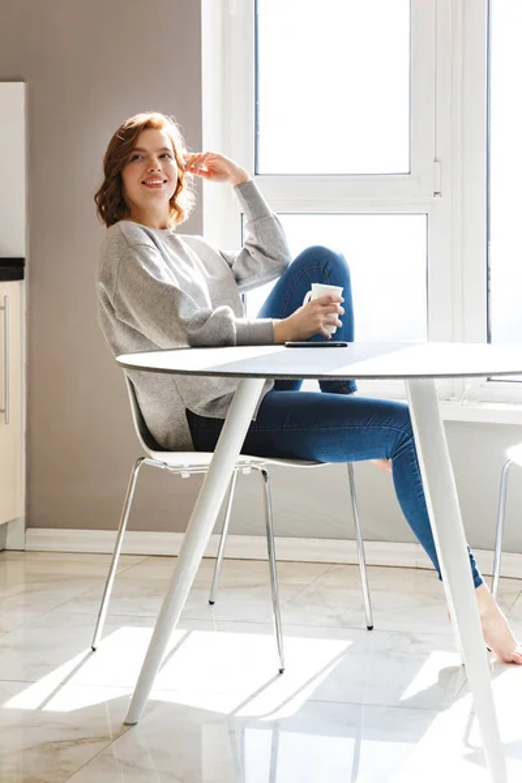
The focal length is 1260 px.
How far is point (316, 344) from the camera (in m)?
2.54
